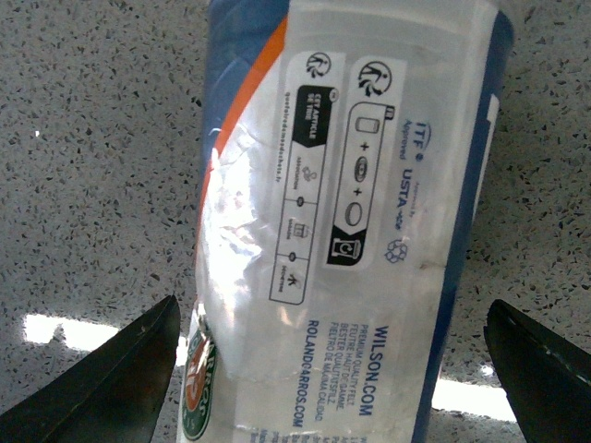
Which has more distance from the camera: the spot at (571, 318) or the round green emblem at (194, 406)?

Looks like the spot at (571, 318).

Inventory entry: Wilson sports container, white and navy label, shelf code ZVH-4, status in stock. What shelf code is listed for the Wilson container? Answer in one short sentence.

The shelf code listed is ZVH-4.

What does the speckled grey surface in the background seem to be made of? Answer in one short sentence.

It seems to be made of speckled stone or terrazzo.

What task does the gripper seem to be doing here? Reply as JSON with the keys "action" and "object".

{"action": "grasping", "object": "Wilson tennis ball can"}

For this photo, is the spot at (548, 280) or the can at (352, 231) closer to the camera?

The can at (352, 231) is nearer the lens.

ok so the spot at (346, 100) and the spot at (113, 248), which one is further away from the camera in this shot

The farther one is the spot at (113, 248).

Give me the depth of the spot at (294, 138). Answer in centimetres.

That's 6.7 centimeters.

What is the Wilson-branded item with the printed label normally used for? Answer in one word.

Storage

